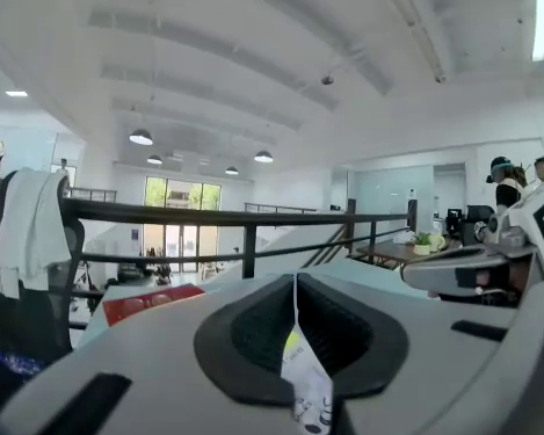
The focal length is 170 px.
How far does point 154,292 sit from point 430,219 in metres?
5.491

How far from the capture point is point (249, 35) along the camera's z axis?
6.662ft

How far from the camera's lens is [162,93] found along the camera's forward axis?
347.0cm

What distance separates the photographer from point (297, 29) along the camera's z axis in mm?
1814

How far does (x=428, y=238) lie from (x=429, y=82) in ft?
11.165

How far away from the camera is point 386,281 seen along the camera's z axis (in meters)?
0.703

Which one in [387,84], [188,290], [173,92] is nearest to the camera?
[188,290]

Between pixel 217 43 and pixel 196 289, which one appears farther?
pixel 217 43

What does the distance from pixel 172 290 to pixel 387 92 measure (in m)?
4.643

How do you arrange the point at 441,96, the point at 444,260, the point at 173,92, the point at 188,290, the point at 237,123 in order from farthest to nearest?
the point at 237,123, the point at 173,92, the point at 441,96, the point at 188,290, the point at 444,260

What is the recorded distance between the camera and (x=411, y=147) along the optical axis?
2571 mm

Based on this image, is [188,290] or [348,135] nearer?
[188,290]

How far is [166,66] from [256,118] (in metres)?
2.846

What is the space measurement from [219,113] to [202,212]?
4945mm

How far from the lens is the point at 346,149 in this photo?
387.3 cm

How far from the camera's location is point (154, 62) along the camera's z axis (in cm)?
251.2

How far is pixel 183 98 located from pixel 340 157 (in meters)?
4.423

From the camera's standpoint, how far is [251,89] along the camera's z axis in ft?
11.896

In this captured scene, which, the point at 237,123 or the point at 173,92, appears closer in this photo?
the point at 173,92

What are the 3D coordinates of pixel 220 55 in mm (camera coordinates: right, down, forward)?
(-1045, -2904, 2361)

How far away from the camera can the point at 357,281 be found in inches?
28.85

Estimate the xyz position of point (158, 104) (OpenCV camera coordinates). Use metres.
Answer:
(-3.361, -3.051, 3.976)

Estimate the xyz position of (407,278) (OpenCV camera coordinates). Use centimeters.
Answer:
(13.7, 6.9, 14.8)
